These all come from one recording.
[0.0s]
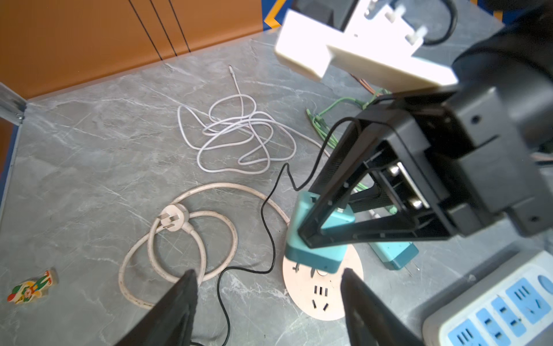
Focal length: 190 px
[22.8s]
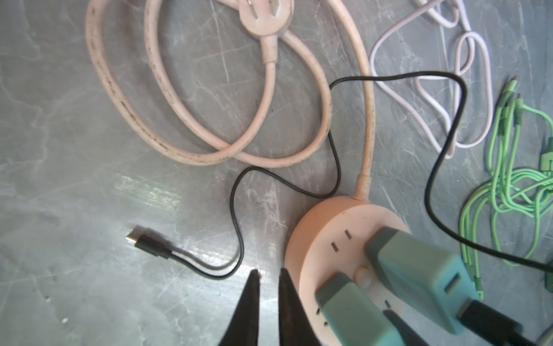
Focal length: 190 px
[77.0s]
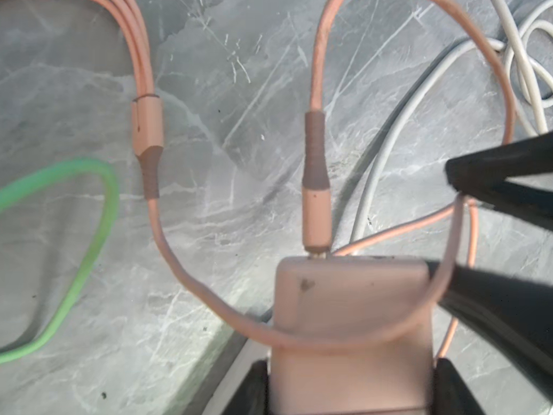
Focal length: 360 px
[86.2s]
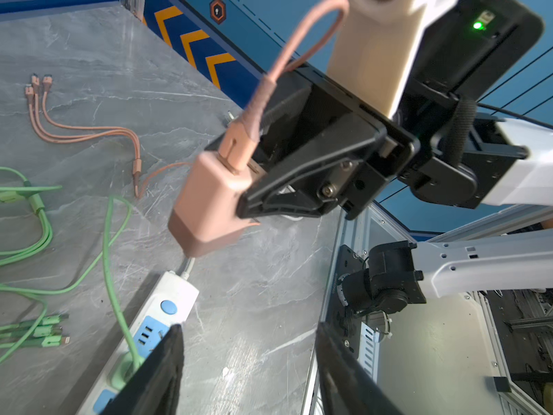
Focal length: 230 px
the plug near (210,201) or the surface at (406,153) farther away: The surface at (406,153)
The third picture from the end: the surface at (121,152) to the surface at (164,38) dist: 0.075 metres
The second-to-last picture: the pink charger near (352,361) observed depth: 0.087 metres
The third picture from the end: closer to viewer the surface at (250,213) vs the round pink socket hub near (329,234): The round pink socket hub near (329,234)
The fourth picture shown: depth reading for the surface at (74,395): 0.209 metres
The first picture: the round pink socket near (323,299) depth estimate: 0.231 metres
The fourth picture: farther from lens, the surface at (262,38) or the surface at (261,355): The surface at (262,38)
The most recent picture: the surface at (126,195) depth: 0.320 metres
